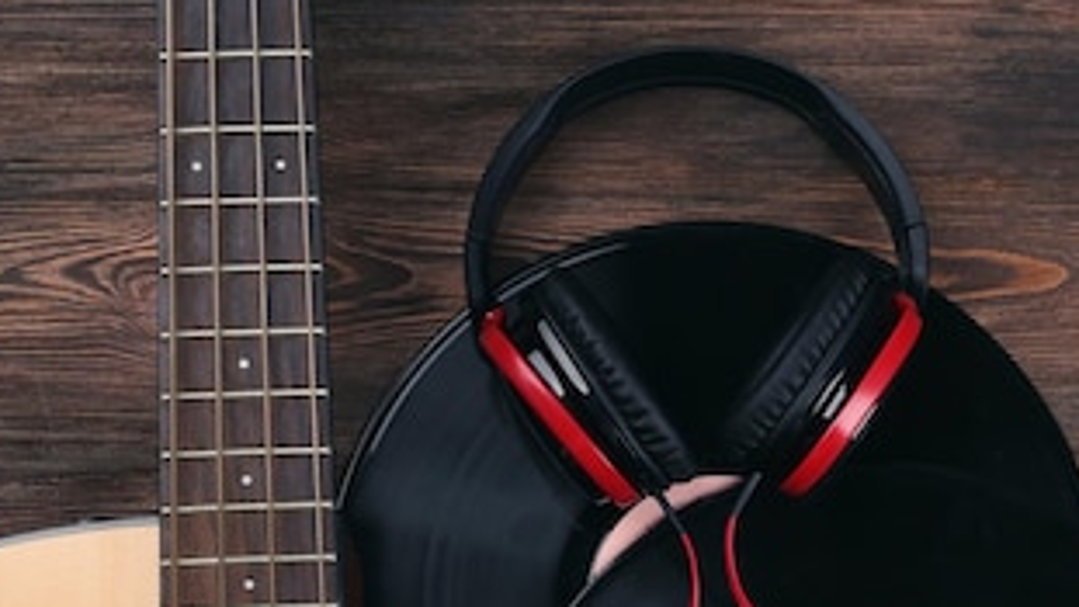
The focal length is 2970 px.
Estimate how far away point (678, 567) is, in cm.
106.7
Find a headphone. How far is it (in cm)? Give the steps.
Location: (785, 376)
Edge pixels: (477, 324), (924, 293)
Span in pixels = sqrt((924 - 477)**2 + (324 - 293)**2) = 448 px
True span ~ 16.0 cm
Distance = focal length * true span / span in pixels = 2970 * 16.0 / 448 = 106.1 cm
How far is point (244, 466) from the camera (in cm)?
98.4
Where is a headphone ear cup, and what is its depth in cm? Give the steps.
Location: (806, 369)
Edge pixels: (737, 469), (879, 268)
Span in pixels = sqrt((879 - 737)**2 + (469 - 268)**2) = 246 px
True span ~ 8.8 cm
Distance = focal length * true span / span in pixels = 2970 * 8.8 / 246 = 106.2 cm
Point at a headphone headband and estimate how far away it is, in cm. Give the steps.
Location: (702, 78)
Edge pixels: (497, 147), (893, 150)
Span in pixels = sqrt((893 - 497)**2 + (150 - 147)**2) = 396 px
True span ~ 14.6 cm
Distance = focal length * true span / span in pixels = 2970 * 14.6 / 396 = 109.5 cm
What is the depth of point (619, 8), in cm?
117.2
